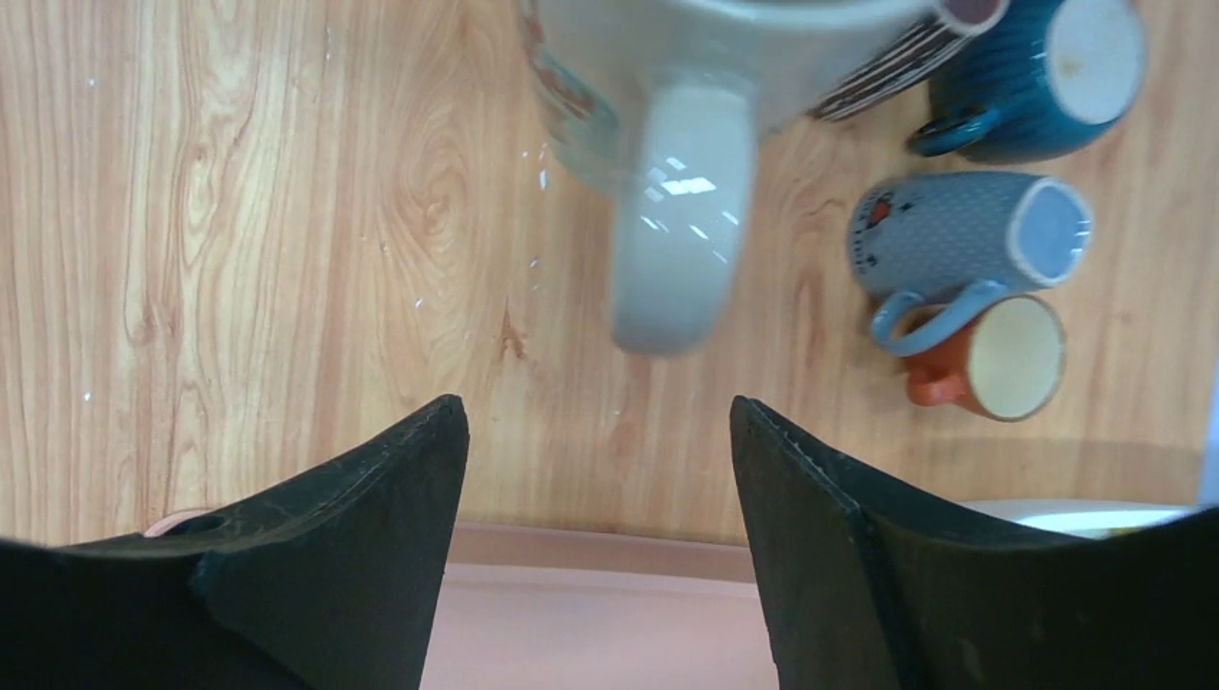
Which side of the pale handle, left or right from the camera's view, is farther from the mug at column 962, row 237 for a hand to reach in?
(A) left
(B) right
A
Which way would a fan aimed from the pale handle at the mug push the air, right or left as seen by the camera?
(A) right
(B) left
A
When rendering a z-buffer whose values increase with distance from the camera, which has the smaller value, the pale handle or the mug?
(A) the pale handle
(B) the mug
A
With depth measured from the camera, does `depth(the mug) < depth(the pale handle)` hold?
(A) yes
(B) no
B
